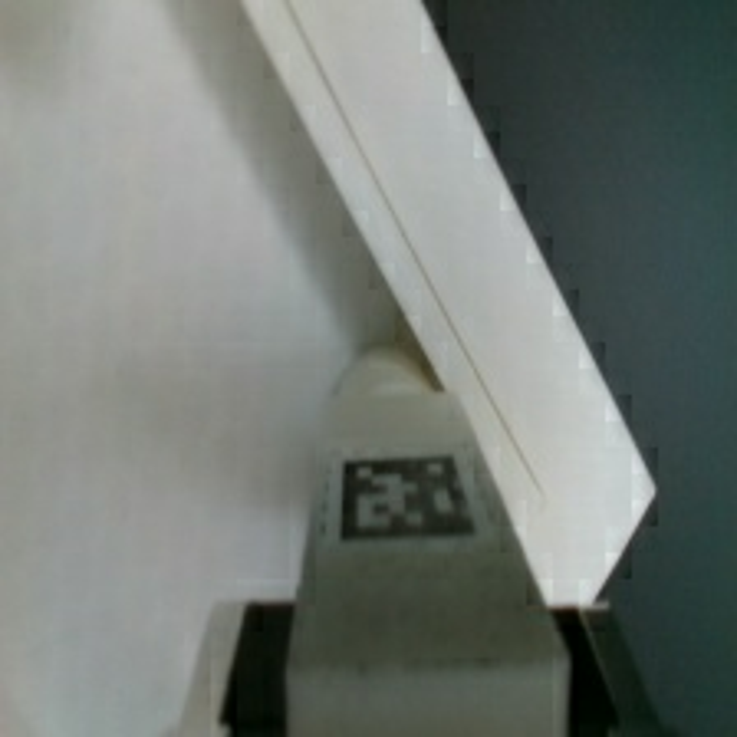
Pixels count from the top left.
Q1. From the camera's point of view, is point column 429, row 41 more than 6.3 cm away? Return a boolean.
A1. true

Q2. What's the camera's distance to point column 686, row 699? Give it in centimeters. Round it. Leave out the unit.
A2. 16

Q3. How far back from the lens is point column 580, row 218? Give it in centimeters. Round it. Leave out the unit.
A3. 14

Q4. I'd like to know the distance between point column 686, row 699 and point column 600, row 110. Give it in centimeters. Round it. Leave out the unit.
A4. 11

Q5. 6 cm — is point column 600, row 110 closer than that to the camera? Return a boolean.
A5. false

